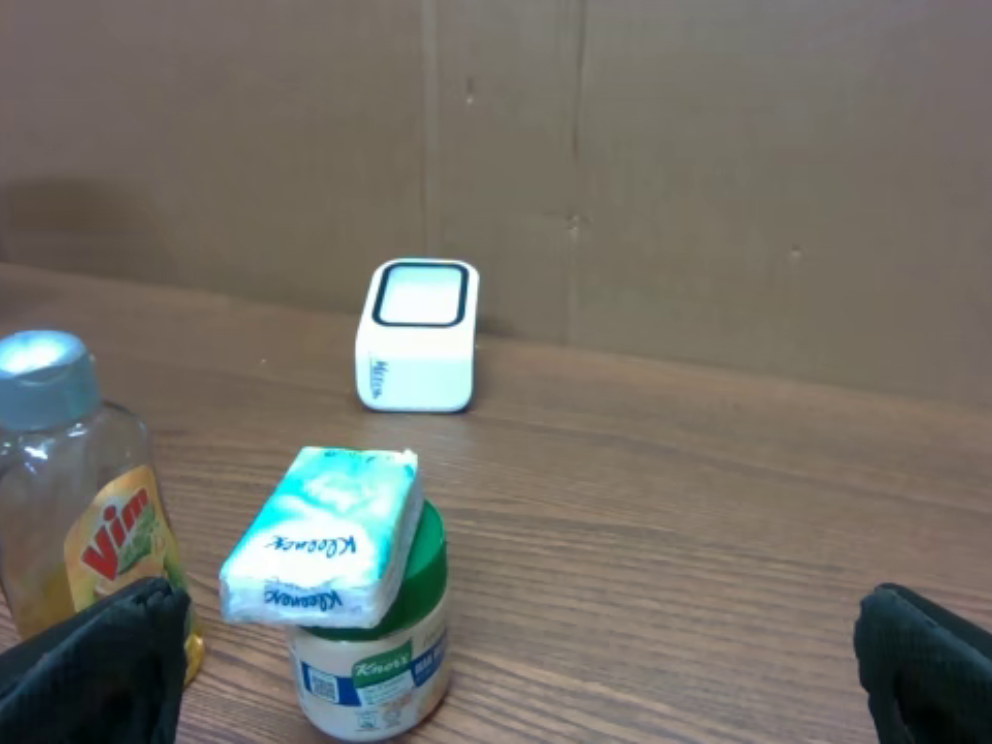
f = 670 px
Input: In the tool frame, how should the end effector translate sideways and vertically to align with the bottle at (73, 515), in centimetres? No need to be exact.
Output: 17 left / 7 down
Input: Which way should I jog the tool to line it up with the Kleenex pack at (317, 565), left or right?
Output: left
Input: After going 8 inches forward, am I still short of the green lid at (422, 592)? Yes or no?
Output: no
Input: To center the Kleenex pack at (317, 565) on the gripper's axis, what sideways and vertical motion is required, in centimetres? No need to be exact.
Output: 7 left / 7 down
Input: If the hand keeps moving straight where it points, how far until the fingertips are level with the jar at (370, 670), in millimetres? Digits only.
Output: 108
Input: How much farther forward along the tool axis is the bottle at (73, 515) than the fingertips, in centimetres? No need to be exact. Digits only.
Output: 12
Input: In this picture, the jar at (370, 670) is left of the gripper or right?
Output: left
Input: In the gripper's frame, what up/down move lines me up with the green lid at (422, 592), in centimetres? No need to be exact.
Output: 11 down
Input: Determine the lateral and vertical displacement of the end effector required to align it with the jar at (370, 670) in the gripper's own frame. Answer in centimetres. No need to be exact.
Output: 6 left / 14 down
